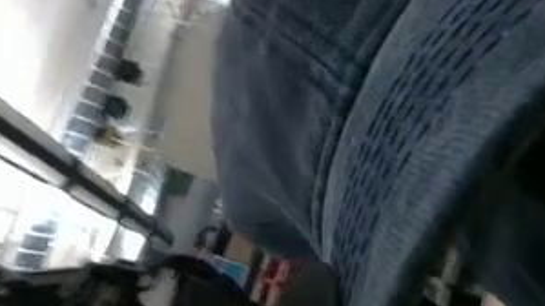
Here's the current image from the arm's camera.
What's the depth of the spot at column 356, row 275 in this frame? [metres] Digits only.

0.09

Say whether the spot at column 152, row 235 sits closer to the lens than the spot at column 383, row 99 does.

No

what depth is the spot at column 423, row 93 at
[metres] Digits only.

0.08

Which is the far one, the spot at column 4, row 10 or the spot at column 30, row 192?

spot at column 30, row 192

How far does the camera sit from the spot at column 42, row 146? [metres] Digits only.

2.67

